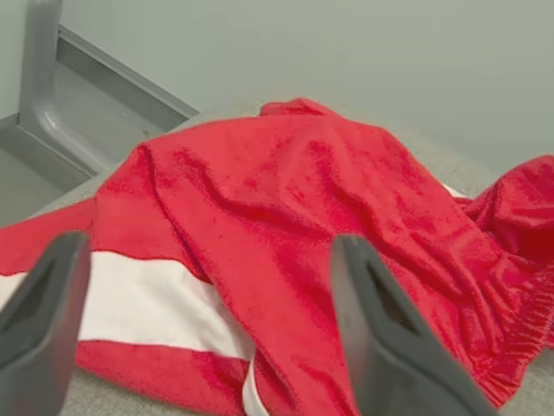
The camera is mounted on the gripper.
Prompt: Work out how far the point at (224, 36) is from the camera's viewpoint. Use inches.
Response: ~33.0 inches.

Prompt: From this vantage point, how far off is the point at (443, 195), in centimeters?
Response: ~31.1 centimeters.

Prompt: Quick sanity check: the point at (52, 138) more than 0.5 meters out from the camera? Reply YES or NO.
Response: YES.

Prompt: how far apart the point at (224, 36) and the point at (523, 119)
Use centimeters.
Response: ~39.0 centimeters.

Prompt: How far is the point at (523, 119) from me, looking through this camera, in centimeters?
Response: ~71.5 centimeters.

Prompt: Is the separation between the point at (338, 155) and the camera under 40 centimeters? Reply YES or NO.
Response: YES.

